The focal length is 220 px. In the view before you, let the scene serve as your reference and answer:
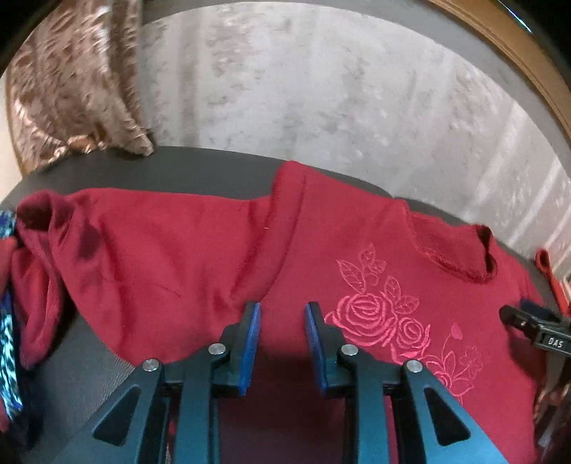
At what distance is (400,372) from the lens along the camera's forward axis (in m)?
0.066

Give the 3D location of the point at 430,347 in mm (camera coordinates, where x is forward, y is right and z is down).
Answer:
(120, 107, 73)

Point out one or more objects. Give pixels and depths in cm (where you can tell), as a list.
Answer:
- dark red sweater (200, 257): 15.5 cm
- dark table (93, 371)
- pale wall (321, 89): 23.4 cm
- pink rose embroidery (378, 318): 13.5 cm
- patterned brown curtain (71, 89)

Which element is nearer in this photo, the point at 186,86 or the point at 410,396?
the point at 410,396

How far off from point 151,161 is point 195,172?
0.090m

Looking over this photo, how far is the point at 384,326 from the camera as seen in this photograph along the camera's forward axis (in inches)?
5.17

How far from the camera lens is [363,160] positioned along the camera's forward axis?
29.1 centimetres

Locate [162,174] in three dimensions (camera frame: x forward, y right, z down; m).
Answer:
(0.239, -0.156, -0.094)

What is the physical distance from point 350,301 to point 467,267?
0.159m

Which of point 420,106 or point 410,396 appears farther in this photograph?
point 420,106

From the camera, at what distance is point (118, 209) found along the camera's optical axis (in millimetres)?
176

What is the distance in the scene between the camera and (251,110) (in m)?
0.279

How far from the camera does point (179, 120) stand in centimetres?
31.0

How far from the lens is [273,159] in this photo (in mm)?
294

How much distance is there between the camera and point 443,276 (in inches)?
6.61

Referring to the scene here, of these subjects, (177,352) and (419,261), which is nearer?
(177,352)

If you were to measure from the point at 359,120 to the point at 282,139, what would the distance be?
0.118 meters

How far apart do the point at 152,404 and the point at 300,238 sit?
0.143 meters
